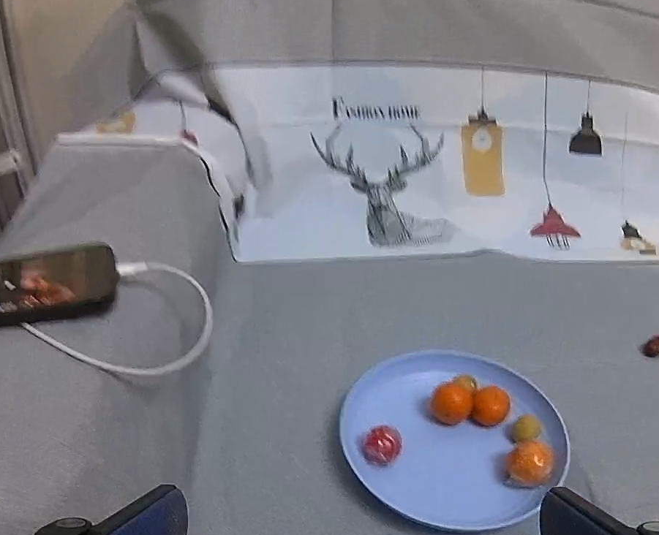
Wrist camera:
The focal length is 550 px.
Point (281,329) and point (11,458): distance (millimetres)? 354
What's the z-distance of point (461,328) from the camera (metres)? 0.583
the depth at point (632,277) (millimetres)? 669
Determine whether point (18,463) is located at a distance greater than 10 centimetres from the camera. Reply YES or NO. YES
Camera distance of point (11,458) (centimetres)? 25.5
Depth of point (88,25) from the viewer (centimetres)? 89.3
